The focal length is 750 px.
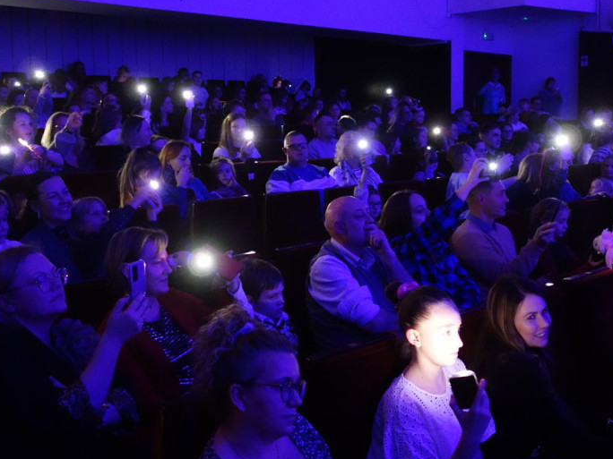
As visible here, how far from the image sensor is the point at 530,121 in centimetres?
911

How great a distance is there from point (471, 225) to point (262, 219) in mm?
1241

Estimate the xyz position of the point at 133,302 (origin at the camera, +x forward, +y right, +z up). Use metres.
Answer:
(1.71, -0.39, -0.17)

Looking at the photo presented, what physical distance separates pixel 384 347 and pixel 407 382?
0.42ft

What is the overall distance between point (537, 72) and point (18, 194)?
9.63 meters

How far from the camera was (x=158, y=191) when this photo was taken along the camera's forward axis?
11.6ft

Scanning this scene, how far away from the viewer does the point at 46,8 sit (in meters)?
8.21

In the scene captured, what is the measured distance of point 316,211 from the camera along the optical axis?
416cm

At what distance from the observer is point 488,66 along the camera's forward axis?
38.2 ft

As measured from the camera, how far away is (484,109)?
1078 cm

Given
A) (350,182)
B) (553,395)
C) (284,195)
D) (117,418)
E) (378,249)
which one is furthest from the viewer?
(350,182)

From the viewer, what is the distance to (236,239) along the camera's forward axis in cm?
393

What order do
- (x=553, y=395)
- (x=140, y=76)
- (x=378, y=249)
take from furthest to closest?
(x=140, y=76) → (x=378, y=249) → (x=553, y=395)

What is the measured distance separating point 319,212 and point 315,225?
82mm

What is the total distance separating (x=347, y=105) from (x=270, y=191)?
597 cm

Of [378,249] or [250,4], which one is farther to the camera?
[250,4]

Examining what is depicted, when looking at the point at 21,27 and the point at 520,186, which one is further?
the point at 21,27

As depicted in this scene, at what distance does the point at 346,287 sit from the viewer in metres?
2.59

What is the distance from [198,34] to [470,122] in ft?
15.2

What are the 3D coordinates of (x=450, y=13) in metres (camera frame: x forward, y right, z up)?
(10.78, 2.10, 3.16)

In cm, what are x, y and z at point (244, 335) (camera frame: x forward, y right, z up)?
(148, -12, -21)

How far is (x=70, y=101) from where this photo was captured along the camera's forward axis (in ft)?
21.9
